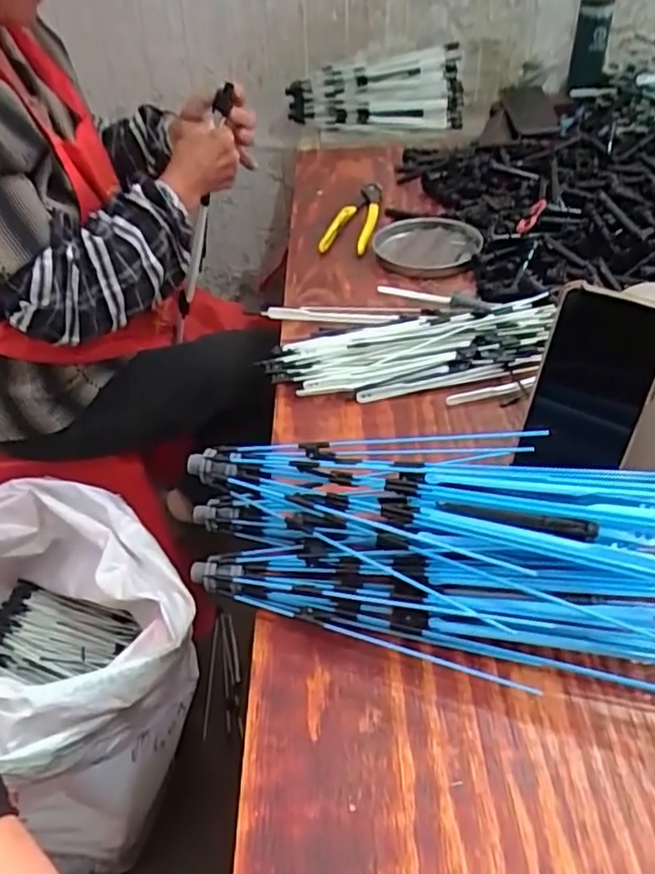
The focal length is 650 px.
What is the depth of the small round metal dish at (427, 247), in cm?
82.6
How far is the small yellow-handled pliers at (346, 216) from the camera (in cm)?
88.6
